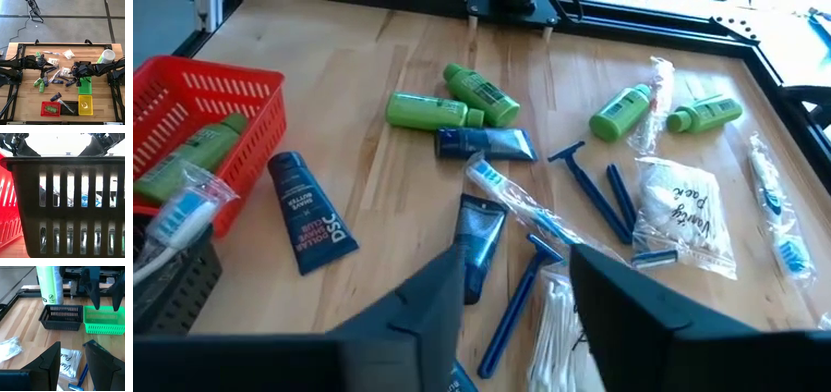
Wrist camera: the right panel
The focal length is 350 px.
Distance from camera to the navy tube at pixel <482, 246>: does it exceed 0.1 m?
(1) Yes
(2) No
1
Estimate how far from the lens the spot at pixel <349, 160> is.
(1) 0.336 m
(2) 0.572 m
1
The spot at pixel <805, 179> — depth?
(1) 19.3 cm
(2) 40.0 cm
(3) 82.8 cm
2
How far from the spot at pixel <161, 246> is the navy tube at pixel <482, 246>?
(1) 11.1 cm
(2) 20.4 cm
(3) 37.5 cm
2
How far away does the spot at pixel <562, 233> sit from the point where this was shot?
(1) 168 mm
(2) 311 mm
2
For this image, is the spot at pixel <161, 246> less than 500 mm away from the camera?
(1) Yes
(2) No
1
